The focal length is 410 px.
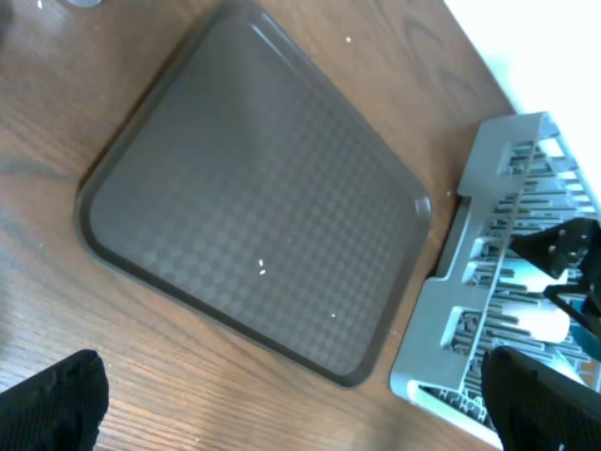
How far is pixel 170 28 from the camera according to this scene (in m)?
0.38

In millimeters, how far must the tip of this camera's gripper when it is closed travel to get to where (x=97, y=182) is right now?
300

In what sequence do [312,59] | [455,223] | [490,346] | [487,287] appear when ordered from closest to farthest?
[312,59], [487,287], [455,223], [490,346]

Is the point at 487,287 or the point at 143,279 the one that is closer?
the point at 143,279

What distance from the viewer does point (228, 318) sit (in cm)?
41.6

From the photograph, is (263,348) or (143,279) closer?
(143,279)

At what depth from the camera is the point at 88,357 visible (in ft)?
0.30

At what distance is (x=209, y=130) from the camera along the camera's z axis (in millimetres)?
402

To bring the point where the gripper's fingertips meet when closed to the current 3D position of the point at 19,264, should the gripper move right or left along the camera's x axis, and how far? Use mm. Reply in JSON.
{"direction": "left", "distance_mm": 215}

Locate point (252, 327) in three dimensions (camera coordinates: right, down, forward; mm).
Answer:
(-52, 109, 434)

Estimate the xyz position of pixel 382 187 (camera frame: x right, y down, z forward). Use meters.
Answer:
(0.111, -0.052, 0.558)

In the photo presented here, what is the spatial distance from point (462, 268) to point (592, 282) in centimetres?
20.4

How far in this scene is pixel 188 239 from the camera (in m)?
0.39

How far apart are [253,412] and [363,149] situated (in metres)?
0.34

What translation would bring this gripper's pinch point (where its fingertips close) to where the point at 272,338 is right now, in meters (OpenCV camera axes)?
(-0.028, 0.092, 0.355)

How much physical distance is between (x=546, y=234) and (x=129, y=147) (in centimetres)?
42.2

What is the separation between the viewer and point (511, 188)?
60.8 cm

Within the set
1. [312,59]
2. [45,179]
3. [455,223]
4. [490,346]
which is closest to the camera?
[45,179]

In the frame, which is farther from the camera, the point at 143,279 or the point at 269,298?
the point at 269,298

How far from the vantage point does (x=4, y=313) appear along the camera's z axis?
0.30 m

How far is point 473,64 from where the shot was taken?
0.69 m

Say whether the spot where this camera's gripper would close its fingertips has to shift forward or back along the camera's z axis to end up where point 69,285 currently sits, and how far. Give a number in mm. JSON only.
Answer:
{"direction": "forward", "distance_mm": 234}

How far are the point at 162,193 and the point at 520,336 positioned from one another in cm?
61.9

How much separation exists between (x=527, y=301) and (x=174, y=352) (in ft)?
1.91

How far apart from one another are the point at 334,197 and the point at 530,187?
1.570 ft

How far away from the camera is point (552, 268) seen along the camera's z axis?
39.9cm

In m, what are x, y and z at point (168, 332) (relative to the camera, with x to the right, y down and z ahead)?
(-0.125, 0.101, 0.381)
